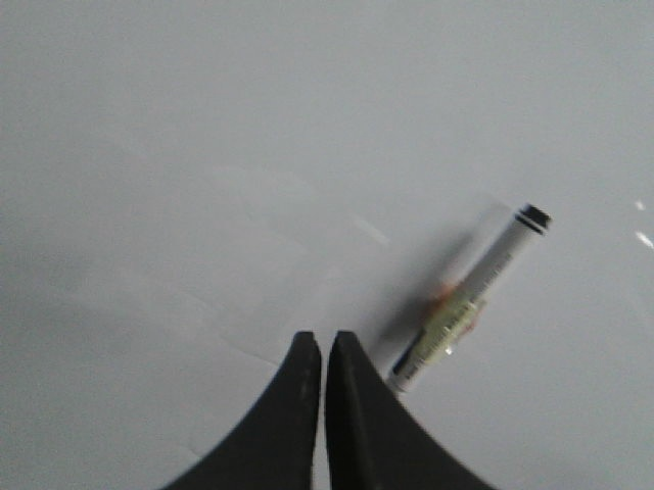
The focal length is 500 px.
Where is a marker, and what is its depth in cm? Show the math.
Pixel: (455, 315)
Opposite edges: (454, 290), (479, 311)
Size in the image = √((479 − 454)² + (311 − 290)²) = 33 px
Physical size ≈ 1.7 cm
Depth = focal length × physical size / size in the image = 500 × 1.7 / 33 = 25.8 cm
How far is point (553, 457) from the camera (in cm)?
33.1
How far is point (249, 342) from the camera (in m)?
0.247
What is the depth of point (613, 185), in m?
0.255
